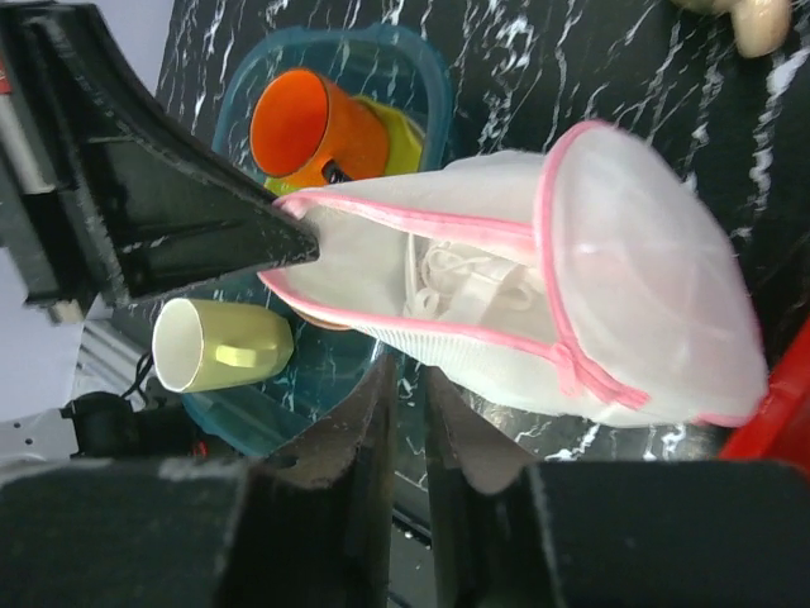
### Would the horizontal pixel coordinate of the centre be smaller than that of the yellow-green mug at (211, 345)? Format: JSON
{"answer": "no"}

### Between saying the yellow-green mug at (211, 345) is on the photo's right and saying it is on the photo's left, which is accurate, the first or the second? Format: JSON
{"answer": "the second"}

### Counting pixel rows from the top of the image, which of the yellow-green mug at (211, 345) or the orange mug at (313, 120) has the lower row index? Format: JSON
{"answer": "the orange mug"}

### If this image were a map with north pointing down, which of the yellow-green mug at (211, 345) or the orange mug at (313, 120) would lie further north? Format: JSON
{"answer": "the yellow-green mug"}

